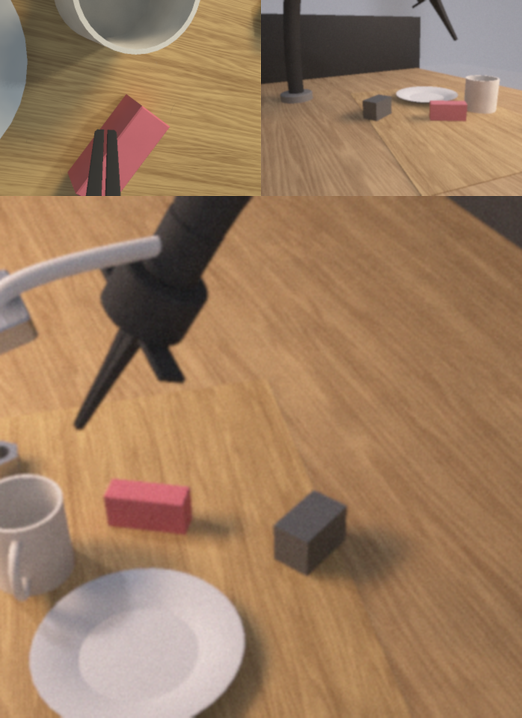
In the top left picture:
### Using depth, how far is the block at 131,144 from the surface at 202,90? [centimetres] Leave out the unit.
8.9

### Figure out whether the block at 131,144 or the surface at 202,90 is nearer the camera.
block at 131,144

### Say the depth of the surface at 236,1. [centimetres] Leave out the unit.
32.8

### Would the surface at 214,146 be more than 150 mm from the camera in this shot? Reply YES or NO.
YES

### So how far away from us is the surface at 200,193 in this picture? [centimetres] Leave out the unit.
36.1

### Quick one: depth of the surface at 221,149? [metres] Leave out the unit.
0.358

